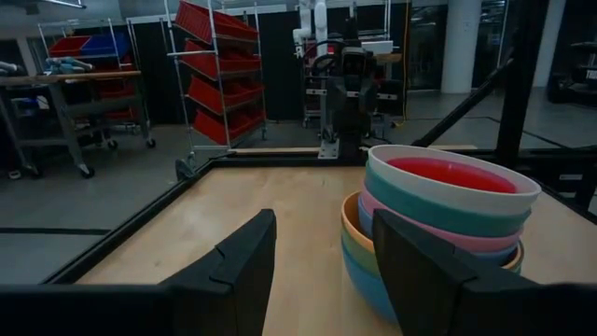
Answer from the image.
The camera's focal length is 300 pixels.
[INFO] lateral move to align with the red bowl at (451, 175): 0.158 m right.
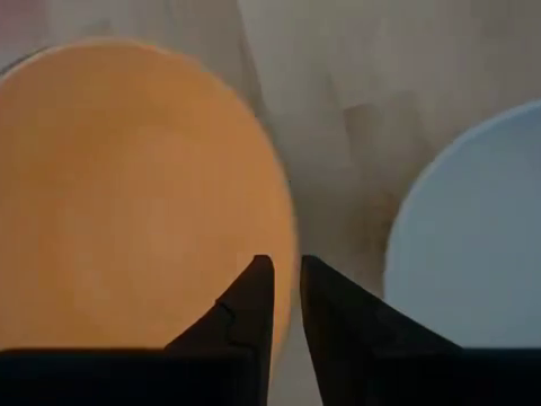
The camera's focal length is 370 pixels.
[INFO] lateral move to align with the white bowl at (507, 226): 0.121 m right.
